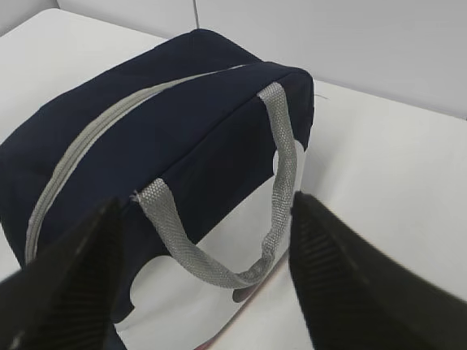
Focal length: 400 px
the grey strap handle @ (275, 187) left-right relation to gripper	Right.
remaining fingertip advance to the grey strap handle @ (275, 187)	6.9 inches.
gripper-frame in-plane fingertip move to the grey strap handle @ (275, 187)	Right 2.4 inches, down 3.7 inches.
